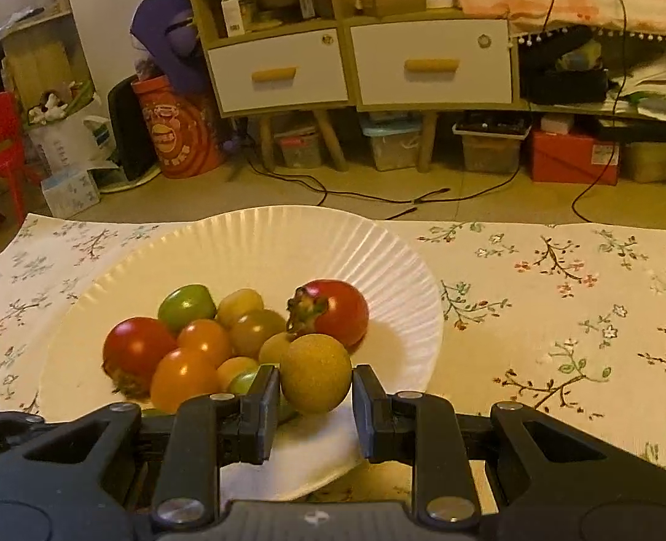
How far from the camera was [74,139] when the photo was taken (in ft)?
4.55

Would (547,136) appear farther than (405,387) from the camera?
Yes

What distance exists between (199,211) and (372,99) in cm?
53.3

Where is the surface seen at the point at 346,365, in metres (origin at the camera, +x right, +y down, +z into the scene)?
(0.004, 0.030, 0.141)

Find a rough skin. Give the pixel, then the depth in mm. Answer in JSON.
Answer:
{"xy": [316, 373], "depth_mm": 136}

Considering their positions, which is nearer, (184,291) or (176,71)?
(184,291)

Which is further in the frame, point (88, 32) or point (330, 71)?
point (88, 32)

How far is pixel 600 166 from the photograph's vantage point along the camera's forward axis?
3.085 feet

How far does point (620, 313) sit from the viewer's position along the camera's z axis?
0.22 m

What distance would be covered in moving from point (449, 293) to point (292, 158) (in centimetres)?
106.6

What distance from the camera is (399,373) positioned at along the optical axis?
0.613ft

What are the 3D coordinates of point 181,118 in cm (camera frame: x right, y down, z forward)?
(-46.0, -46.6, 129.5)

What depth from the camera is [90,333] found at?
240mm

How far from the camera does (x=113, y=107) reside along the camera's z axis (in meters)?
1.23

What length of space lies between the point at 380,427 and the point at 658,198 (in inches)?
44.25

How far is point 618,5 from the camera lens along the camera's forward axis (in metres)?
0.73

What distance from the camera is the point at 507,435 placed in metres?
0.08
